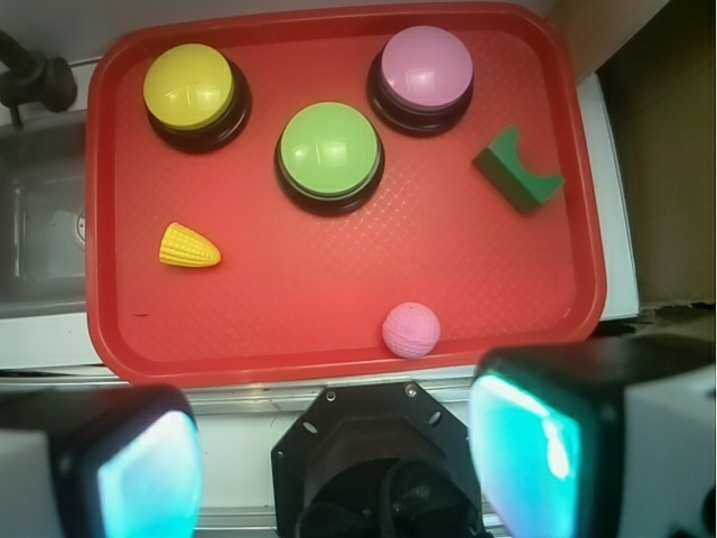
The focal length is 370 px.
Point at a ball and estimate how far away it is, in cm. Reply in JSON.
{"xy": [410, 330], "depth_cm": 28.4}
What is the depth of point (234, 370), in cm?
29.8
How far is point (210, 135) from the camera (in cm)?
30.6
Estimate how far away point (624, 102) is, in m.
0.336
